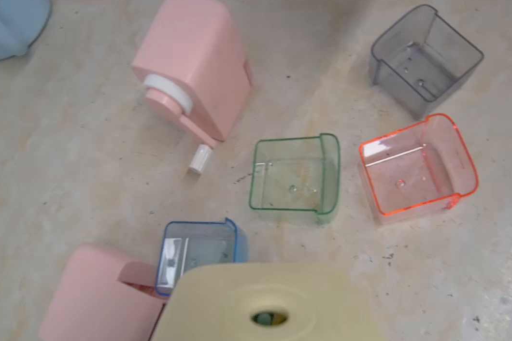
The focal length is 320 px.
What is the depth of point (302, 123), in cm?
25.8
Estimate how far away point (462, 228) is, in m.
0.214
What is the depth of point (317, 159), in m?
0.247
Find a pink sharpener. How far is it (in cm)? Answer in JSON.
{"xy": [190, 66], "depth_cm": 20.6}
